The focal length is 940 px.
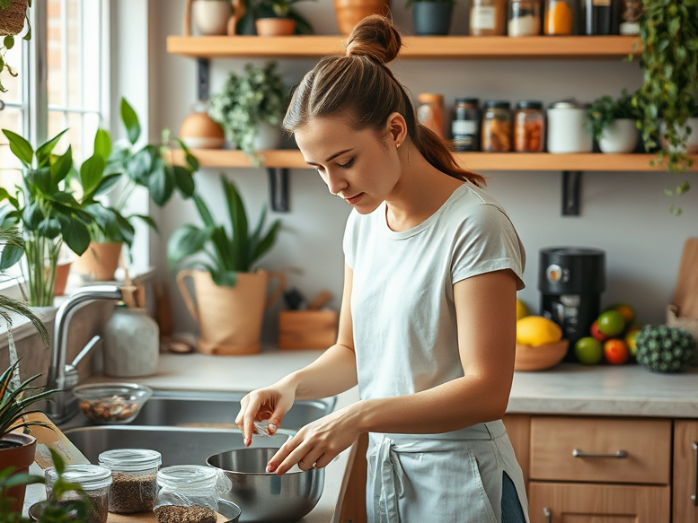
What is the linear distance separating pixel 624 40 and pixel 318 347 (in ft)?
4.32

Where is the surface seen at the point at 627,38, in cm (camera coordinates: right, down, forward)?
(81, -65, 275)

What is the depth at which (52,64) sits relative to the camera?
8.61 ft

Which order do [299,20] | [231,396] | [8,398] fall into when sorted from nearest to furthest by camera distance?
[8,398] → [231,396] → [299,20]

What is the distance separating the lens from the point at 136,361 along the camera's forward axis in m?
2.56

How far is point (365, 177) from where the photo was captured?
151 cm

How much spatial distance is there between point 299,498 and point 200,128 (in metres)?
1.71

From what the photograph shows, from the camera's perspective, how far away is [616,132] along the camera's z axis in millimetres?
2809

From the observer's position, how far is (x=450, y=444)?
160cm

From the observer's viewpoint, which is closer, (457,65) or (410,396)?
(410,396)

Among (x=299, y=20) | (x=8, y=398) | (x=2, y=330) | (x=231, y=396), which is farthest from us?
(x=299, y=20)

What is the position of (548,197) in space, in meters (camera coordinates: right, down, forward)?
(0.65, -0.21, 3.07)

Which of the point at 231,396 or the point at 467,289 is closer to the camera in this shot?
the point at 467,289

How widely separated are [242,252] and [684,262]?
1403 millimetres

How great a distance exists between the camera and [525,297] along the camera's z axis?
3098 millimetres

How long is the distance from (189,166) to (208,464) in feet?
4.60

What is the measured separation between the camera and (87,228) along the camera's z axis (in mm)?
2032

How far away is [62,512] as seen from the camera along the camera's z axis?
1.08 meters

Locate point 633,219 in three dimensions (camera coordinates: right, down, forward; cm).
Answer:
(92, -14, 304)

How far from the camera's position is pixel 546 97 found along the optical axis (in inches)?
118

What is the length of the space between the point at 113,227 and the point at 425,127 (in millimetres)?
902

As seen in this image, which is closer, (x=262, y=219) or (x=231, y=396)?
(x=231, y=396)

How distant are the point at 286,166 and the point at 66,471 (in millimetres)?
1667
